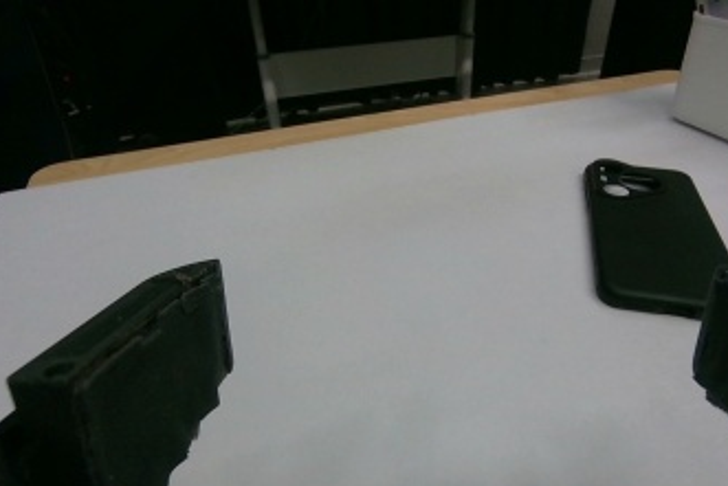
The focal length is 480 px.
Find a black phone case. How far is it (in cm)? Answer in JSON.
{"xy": [658, 247], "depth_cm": 27.9}
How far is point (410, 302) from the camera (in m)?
0.254
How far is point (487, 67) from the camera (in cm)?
241.1
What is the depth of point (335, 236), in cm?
30.4
